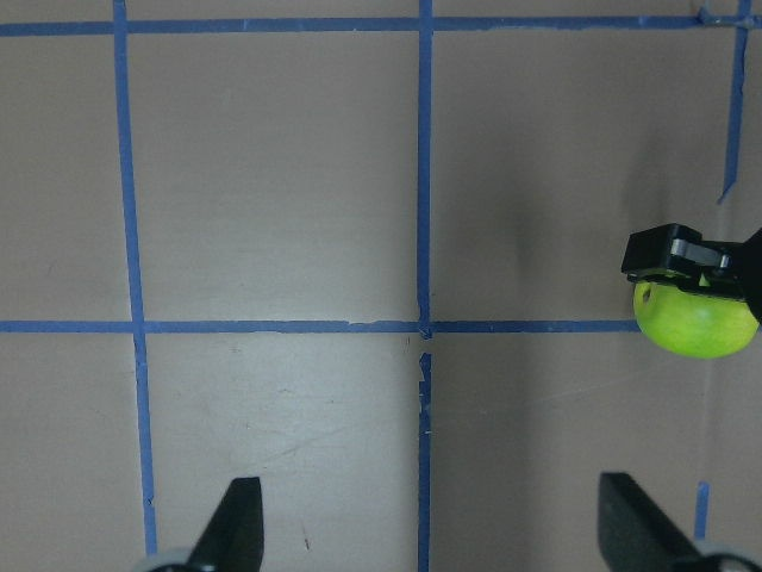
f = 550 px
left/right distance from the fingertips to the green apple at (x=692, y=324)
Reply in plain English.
For the fingers to line up with the green apple at (x=692, y=324), the hand should shift 20.9cm right.
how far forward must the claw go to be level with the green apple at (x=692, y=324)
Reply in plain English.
Looking down the gripper's axis, the fingertips are behind the green apple at (x=692, y=324) by 24.2cm.
